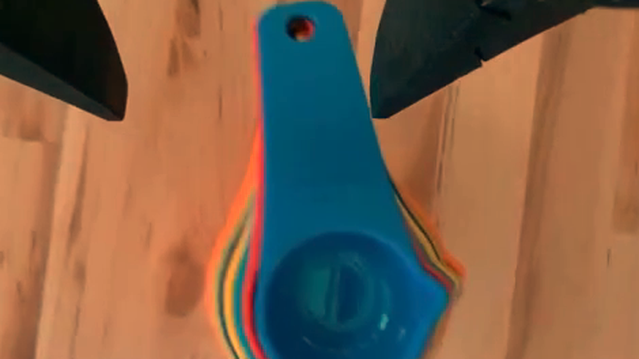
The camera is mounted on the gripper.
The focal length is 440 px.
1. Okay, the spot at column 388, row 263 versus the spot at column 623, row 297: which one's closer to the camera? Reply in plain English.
Between the spot at column 623, row 297 and the spot at column 388, row 263, the nearer to the camera turns out to be the spot at column 388, row 263.
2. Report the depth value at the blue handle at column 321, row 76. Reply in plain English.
The camera sees the blue handle at column 321, row 76 at a depth of 14.5 cm.
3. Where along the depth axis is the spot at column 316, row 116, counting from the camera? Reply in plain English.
From the viewpoint of this photo, the spot at column 316, row 116 is 14.1 cm away.
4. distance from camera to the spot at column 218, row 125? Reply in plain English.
By my estimate, the spot at column 218, row 125 is 20.8 cm from the camera.
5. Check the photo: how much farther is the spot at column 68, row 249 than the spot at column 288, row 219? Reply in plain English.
Relative to the spot at column 288, row 219, the spot at column 68, row 249 is further back by 6.2 cm.
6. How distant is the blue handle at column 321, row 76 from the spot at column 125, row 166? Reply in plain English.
From the spot at column 125, row 166 to the blue handle at column 321, row 76 it is 11.2 cm.
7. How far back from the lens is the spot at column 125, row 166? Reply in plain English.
The picture puts the spot at column 125, row 166 at a depth of 20.3 cm.
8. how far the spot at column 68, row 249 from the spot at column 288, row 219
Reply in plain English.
The distance from the spot at column 68, row 249 to the spot at column 288, row 219 is 12.7 cm.
